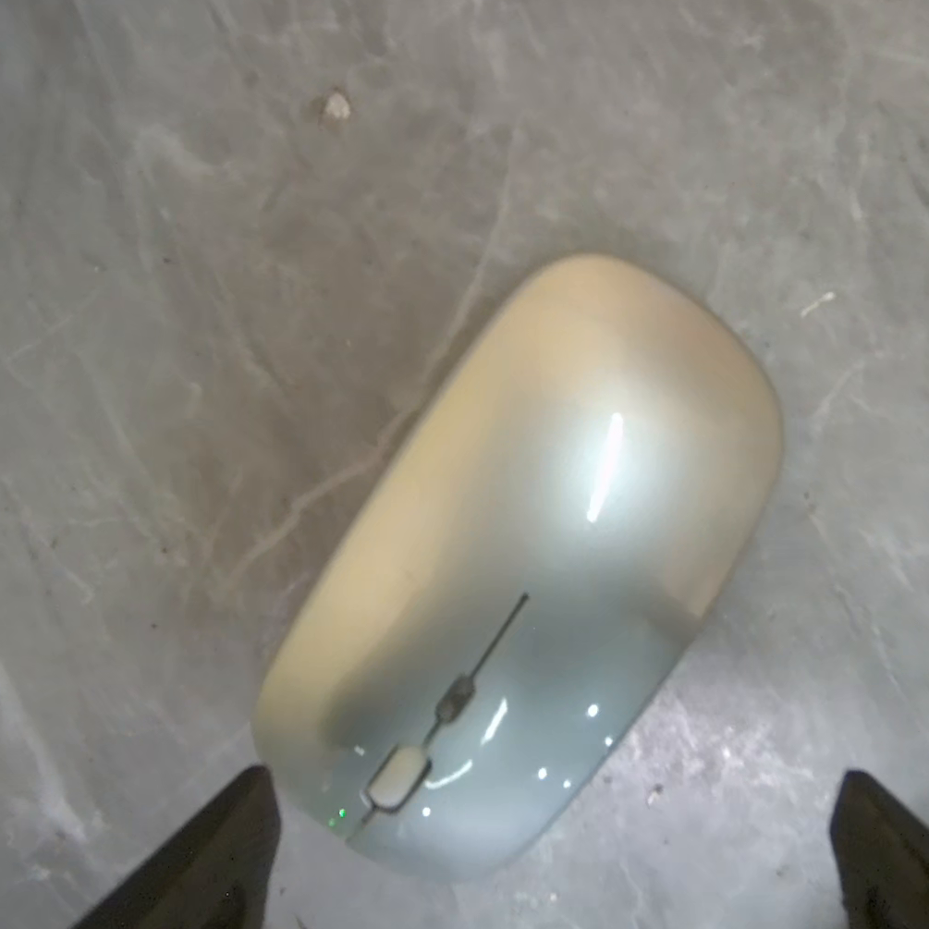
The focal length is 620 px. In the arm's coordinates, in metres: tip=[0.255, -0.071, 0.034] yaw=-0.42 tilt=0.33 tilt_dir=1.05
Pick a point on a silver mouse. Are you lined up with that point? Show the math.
Silver mouse: at (498, 622)
Going straight down, the gripper lands at: (540, 769)
Offset right in the picture ≈ -0.007 m
Offset up in the picture ≈ 0.024 m
Picture right, in the arm's axes = (cos(yaw), sin(yaw)) = (cos(-0.42), sin(-0.42)) = (0.913, -0.408)
Picture up, in the arm's axes = (-sin(yaw), cos(yaw)) = (0.408, 0.913)
Move = offset right × picture right + offset up × picture up = -0.007 × (0.913, -0.408) + 0.024 × (0.408, 0.913) = (0.003, 0.025) m
New position = tip + move = (0.255, -0.071) + (0.003, 0.025) = (0.258, -0.046) m
Distance to move = √(0.003² + 0.025²) = 0.025 m
Lined up (within 0.02 m)? 0.025 ≥ 0.02, so no
